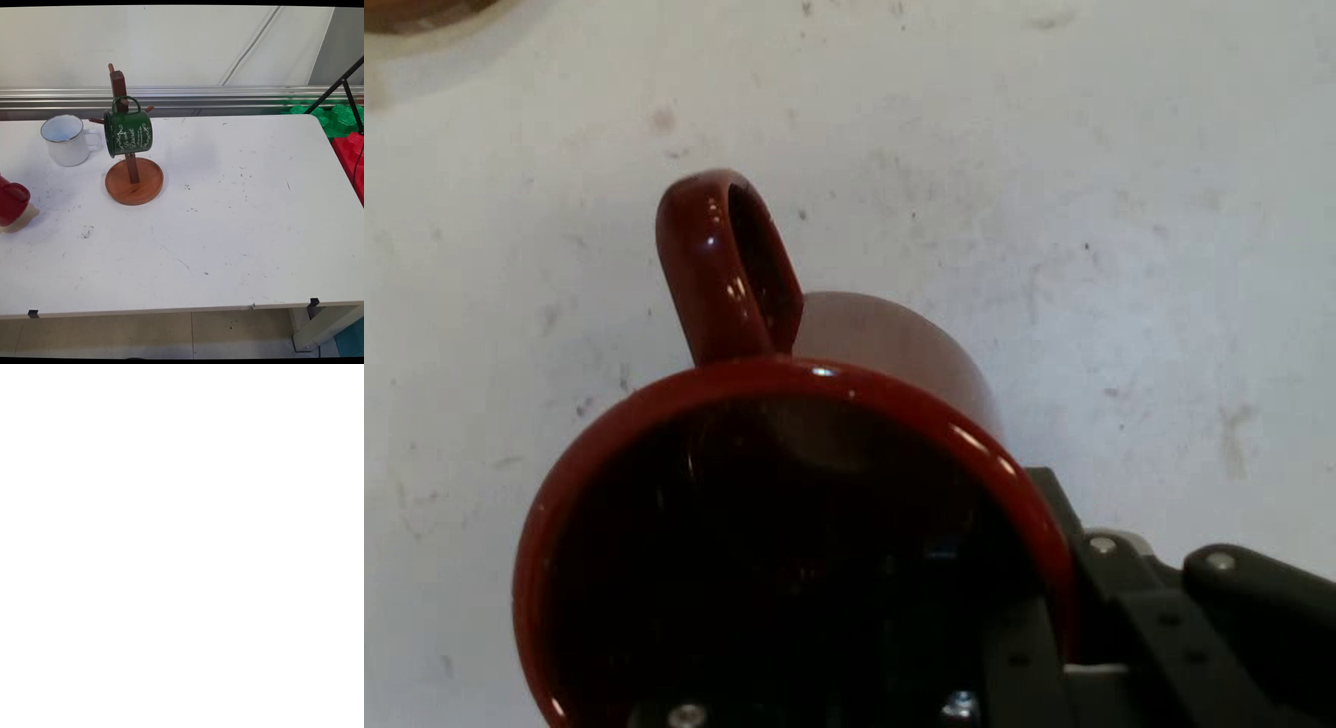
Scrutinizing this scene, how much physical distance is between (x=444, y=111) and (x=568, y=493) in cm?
23.9

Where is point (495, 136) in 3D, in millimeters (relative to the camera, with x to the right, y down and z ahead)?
(-123, -79, 322)

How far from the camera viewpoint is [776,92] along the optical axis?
308 mm

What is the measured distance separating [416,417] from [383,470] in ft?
0.07

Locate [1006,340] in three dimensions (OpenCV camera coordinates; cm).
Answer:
(4.7, -0.7, 27.8)

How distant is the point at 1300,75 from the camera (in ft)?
0.92

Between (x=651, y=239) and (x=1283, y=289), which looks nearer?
(x=1283, y=289)

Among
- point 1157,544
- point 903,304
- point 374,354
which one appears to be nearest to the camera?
point 1157,544

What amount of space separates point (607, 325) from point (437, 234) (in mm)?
72

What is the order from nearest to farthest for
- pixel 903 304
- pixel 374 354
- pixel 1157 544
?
pixel 1157 544
pixel 903 304
pixel 374 354

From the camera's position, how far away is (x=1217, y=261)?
0.27 meters

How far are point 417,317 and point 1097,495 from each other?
22.9 cm

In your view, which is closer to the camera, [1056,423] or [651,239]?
[1056,423]

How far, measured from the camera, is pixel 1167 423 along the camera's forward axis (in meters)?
0.27

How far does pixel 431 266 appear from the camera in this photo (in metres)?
0.32

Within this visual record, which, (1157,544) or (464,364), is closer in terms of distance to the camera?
(1157,544)

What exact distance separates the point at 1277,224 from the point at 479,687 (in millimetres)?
278

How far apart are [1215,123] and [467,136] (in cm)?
24.8

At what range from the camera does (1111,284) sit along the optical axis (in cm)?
27.6

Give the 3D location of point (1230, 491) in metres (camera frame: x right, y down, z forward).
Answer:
(0.106, 0.036, 0.259)

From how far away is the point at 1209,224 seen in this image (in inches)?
10.82

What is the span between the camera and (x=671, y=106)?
12.32 inches

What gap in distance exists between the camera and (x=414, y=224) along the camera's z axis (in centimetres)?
32.1
